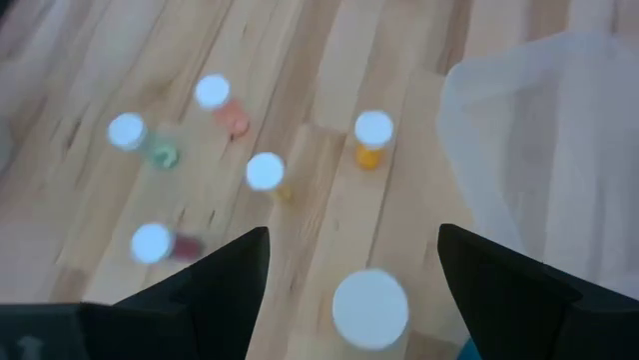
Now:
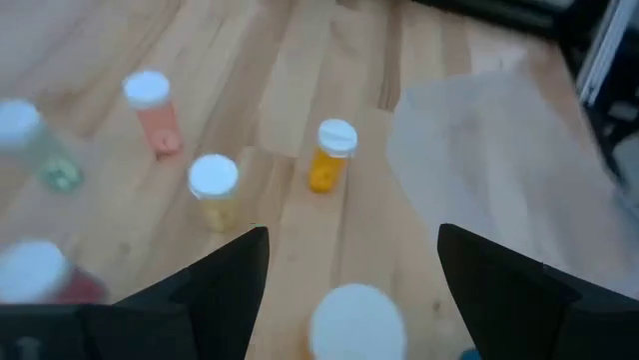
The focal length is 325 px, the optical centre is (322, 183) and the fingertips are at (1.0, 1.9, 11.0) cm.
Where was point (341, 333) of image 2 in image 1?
[354, 311]
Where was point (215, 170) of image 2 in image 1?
[264, 168]
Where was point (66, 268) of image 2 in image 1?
[170, 242]
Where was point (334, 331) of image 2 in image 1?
[349, 308]
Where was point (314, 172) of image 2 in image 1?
[359, 152]
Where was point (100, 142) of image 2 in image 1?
[189, 125]
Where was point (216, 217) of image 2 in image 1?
[274, 194]
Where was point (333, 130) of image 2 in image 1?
[369, 125]
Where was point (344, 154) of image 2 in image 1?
[380, 146]
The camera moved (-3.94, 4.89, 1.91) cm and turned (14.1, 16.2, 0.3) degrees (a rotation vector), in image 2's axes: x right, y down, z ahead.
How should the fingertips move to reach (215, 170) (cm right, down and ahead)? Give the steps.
Same point in image 1: (264, 168)
Lens distortion: small
Corrected for the turn = (264, 168) rotated by (-14.1, -16.2, -0.3) degrees = (159, 253)
Disparity in y = 253 - 170 = 83 px
Pixels from centre = 253 - 183 = 70 px
Depth = (focal length * move down - pixels from centre * move ahead) / disparity = (325 * 4.89 - 70 * 1.91) / 83 = (1589.25 - 133.7) / 83 = 1455.55 / 83 = 17.5 cm
Right of the camera = (x - centre x) * depth / focal length = (215 - 322) * 17.5 / 325 = -5.8 cm
Down from the camera = (y - centre y) * depth / focal length = (170 - 183) * 17.5 / 325 = -0.7 cm
Offset = (right, down, depth) - fingertips = (-5.8, -0.7, 17.5) - (1.0, 1.9, 11.0) = (-6.8, -2.6, 6.5) cm
Between the fingers? no
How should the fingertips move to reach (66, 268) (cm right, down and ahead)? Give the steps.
Same point in image 1: (170, 242)
Lens distortion: small
Corrected for the turn = (170, 242) rotated by (-14.1, -16.2, -0.3) degrees = (14, 356)
Disparity in y = 356 - 268 = 88 px
Pixels from centre = 356 - 183 = 173 px
Depth = (focal length * move down - pixels from centre * move ahead) / disparity = (325 * 4.89 - 173 * 1.91) / 88 = (1589.25 - 330.43) / 88 = 1258.82 / 88 = 14.3 cm
Right of the camera ≈ -11.5 cm
Down from the camera ≈ 3.8 cm
Offset = (right, down, depth) - fingertips = (-11.5, 3.8, 14.3) - (1.0, 1.9, 11.0) = (-12.5, 1.9, 3.3) cm
Between the fingers? no
